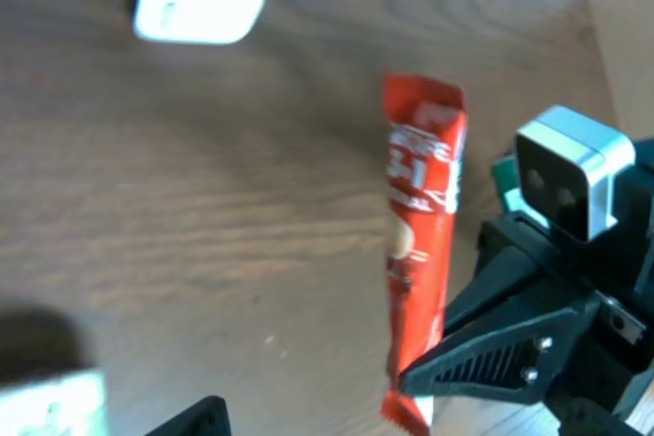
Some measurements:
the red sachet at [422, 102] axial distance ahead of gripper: 7 centimetres.
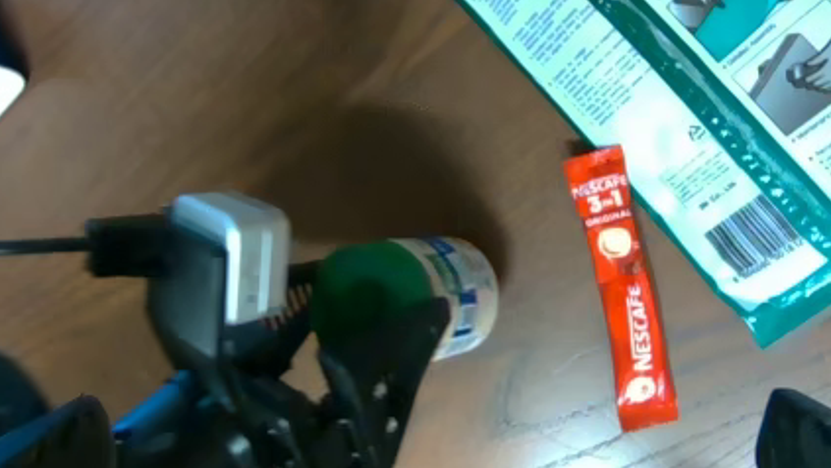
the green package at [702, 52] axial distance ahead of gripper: 25 centimetres.
